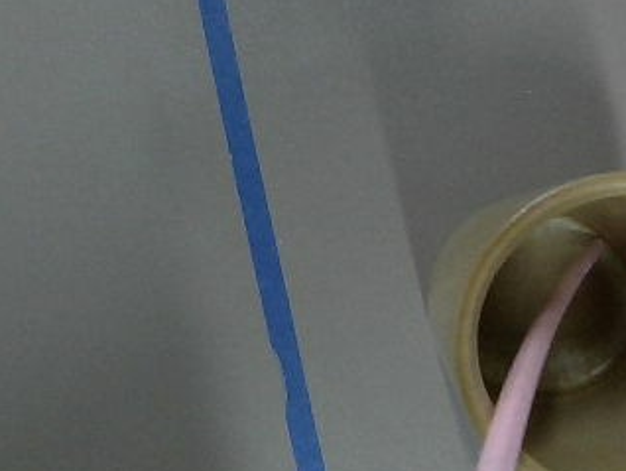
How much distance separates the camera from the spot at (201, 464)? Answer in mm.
about 350 mm
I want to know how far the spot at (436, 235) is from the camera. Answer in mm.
about 343 mm
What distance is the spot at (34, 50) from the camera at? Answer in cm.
about 35.1 cm
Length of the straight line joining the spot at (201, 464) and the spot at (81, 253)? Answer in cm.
about 9.0 cm
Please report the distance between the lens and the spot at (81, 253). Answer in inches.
about 13.8 in
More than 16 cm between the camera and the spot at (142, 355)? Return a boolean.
true
